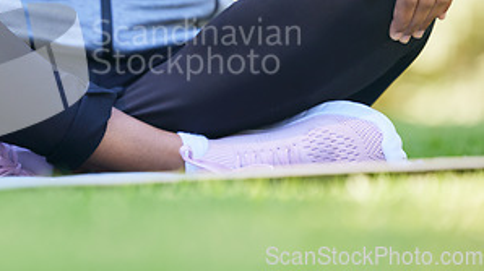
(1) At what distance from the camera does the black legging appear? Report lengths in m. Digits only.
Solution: 1.56
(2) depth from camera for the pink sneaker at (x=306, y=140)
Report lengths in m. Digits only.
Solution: 1.51
